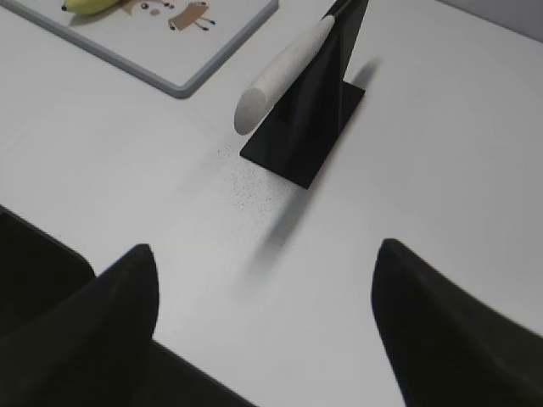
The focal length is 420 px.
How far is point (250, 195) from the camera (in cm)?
39.6
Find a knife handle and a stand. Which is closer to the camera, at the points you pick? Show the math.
Knife handle: at (284, 73), depth ≈ 27.8 cm
Stand: at (297, 151), depth ≈ 42.1 cm
Compare the depths: 27.8 < 42.1
Closer: knife handle
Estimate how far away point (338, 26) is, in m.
0.345
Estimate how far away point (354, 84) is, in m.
0.492
